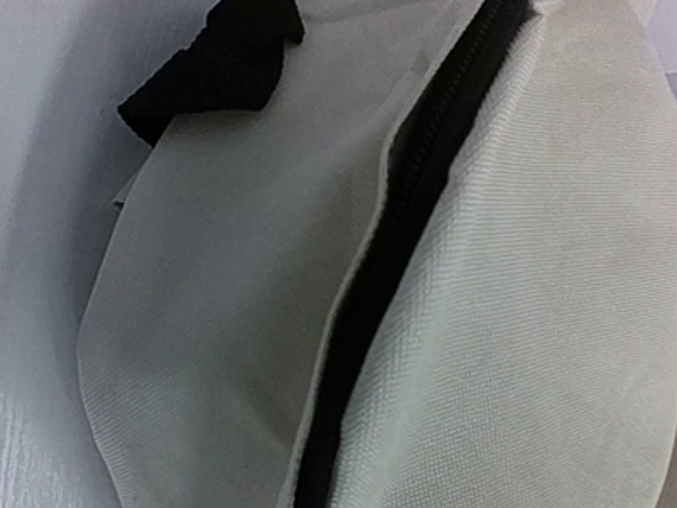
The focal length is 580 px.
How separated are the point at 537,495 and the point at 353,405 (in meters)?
0.08

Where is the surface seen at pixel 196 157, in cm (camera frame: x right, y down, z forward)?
(-3.7, -2.6, 14.8)

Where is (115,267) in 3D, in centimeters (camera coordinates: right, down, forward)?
(-6.1, 0.3, 14.9)

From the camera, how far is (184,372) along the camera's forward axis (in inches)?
5.20

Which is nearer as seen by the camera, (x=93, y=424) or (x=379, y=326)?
(x=379, y=326)

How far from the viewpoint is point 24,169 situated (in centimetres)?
14.1

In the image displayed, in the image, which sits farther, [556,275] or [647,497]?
[647,497]

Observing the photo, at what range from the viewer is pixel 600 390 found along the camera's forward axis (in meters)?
0.15

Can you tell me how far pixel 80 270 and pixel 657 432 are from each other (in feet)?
0.63

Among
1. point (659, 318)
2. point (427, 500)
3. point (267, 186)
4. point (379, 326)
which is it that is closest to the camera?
point (379, 326)

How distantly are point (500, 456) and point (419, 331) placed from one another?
5.6 centimetres

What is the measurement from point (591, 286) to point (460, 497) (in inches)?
2.66

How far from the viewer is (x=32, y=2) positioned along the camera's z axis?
13.9cm

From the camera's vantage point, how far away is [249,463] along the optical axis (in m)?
0.12

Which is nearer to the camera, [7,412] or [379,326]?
[379,326]

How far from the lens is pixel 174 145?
5.99 inches

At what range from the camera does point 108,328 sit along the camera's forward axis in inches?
5.76

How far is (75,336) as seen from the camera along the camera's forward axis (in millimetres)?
154

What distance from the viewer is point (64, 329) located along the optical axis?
0.495ft

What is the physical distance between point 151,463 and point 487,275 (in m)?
0.10

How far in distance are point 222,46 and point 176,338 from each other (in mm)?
82

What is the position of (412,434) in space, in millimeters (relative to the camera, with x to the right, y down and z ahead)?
(15, 35, 108)

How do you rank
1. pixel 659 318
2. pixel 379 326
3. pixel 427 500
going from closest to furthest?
pixel 379 326 < pixel 427 500 < pixel 659 318
